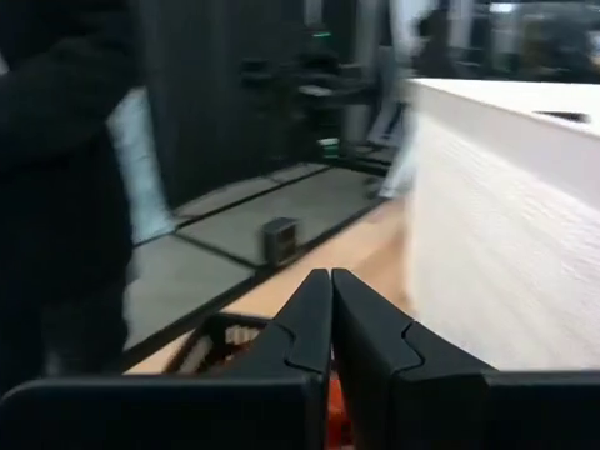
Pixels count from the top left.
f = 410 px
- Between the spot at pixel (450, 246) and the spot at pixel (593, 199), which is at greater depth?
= spot at pixel (450, 246)
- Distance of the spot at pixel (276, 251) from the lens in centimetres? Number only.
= 46.3
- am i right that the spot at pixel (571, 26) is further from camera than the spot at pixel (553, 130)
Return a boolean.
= True
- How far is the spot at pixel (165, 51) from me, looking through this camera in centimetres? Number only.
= 235.3
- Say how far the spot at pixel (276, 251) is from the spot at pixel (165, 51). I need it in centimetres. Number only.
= 228.2
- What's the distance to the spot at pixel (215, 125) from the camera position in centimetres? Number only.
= 275.5
